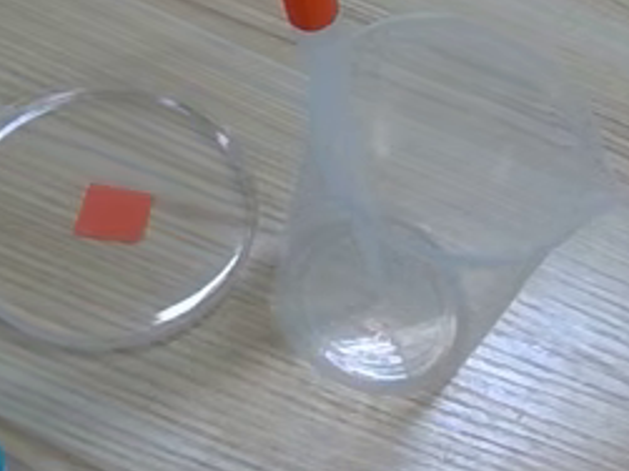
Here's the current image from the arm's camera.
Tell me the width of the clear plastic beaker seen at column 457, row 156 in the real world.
65 millimeters
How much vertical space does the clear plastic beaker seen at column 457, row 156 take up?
95 millimeters
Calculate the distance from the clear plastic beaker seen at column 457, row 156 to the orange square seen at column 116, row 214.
121 millimeters
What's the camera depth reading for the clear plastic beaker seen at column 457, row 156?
252 millimeters
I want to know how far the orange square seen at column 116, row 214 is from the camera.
309 millimeters
